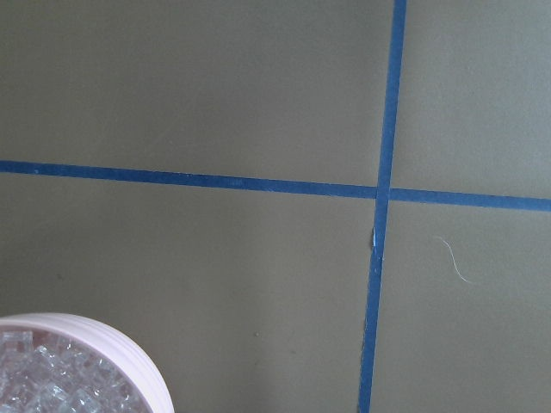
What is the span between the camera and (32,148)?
0.33 m

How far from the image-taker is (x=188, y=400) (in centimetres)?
34.1

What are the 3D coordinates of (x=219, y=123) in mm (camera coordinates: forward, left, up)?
(328, 47, 67)

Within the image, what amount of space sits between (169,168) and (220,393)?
0.645 feet

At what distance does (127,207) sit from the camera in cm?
33.4

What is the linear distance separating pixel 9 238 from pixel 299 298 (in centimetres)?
25.1

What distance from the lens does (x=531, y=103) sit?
321mm

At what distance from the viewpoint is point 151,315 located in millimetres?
338

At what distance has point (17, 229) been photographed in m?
0.34

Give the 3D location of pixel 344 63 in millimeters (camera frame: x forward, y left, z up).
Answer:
(323, -55, 115)

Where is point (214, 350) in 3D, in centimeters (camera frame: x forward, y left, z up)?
(33.8, 5.2, -12.4)

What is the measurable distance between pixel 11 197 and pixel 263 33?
25.2 cm

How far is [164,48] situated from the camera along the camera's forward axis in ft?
1.07

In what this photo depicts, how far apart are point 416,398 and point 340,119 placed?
24.4 centimetres

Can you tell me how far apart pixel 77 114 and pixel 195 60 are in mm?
108

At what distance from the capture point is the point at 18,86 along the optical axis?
0.33m

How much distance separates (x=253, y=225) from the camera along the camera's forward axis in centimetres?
33.2

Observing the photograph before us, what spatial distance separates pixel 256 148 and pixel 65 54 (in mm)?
177
